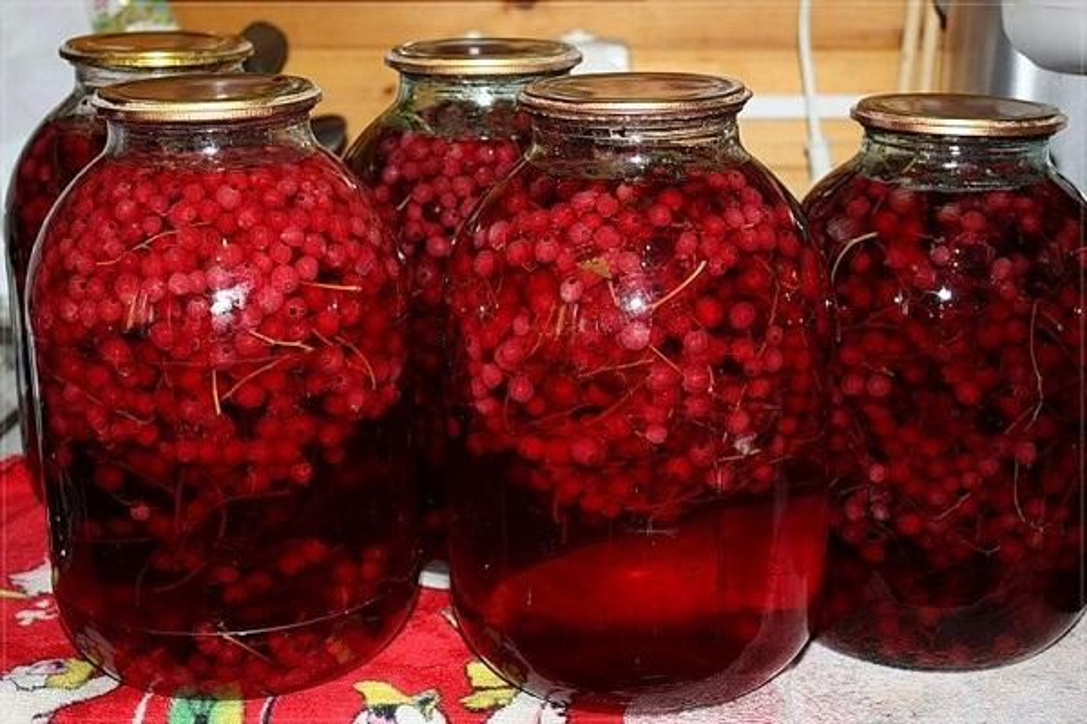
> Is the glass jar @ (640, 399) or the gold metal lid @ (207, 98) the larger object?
The glass jar.
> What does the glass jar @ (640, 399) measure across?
14.5 cm.
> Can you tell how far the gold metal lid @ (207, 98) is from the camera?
84.8 cm.
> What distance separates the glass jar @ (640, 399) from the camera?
83.3 cm.
